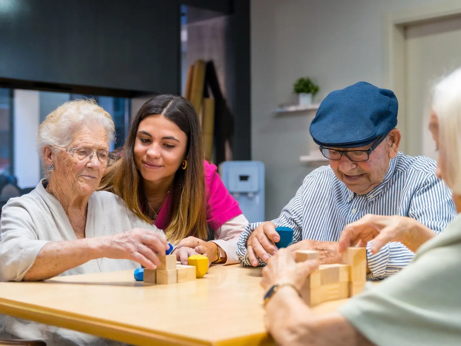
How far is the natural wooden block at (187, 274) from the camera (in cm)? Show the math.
Opposite edges: (176, 273), (195, 273)
Actual size ≈ 5.8 cm
Apparent size = 195 − 176 = 19 px
Focal length ≈ 580 px
Depth = focal length × actual size / apparent size = 580 × 5.8 / 19 = 177.1 cm
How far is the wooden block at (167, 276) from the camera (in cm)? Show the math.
Opposite edges: (156, 276), (177, 276)
Actual size ≈ 6.1 cm
Apparent size = 177 − 156 = 21 px
Depth = focal length × actual size / apparent size = 580 × 6.1 / 21 = 168.5 cm
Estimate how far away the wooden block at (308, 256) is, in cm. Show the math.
Opposite edges: (295, 256), (319, 254)
Actual size ≈ 5.6 cm
Apparent size = √((319 − 295)² + (256 − 254)²) = 24 px
Depth = focal length × actual size / apparent size = 580 × 5.6 / 24 = 135.3 cm
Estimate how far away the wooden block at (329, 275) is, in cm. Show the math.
Opposite edges: (318, 270), (339, 270)
Actual size ≈ 5.2 cm
Apparent size = 339 − 318 = 21 px
Depth = focal length × actual size / apparent size = 580 × 5.2 / 21 = 143.6 cm
